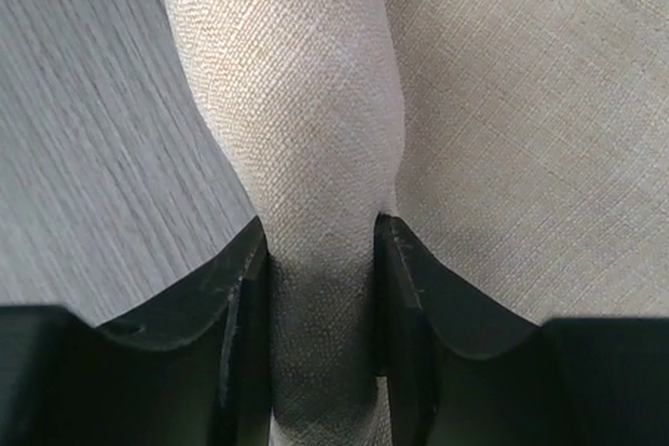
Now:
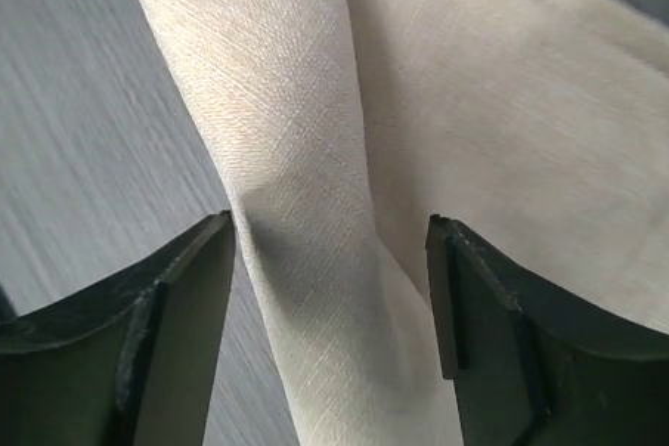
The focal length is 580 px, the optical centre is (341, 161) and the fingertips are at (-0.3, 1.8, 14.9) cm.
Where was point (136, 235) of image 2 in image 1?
[40, 241]
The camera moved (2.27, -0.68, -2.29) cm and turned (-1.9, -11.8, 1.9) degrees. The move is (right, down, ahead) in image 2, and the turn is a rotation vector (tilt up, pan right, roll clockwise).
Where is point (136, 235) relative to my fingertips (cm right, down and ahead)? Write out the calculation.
Match in image 1: (40, 241)
Lens distortion: small
With the camera's turn undone = (40, 241) rotated by (1.9, 11.8, -1.9) degrees = (182, 223)
Disparity in x = 182 − 136 = 46 px
Pixels from centre = 182 − 341 = -159 px
Depth = (focal length × move right − pixels from centre × move ahead) / disparity = (580 × 2.27 − (-159) × (-2.29)) / 46 = (1316.6 − 364.11) / 46 = 952.49 / 46 = 20.7 cm
Right of the camera = (x − centre x) × depth / focal length = (136 − 341) × 20.7 / 580 = -7.3 cm
Down from the camera = (y − centre y) × depth / focal length = (235 − 161) × 20.7 / 580 = 2.6 cm
From the fingertips = (right, down, depth) − fingertips = (-7.3, 2.6, 20.7) − (-0.3, 1.8, 14.9) = (-7.0, 0.8, 5.8) cm
Would the fingertips close on that exact spot? no
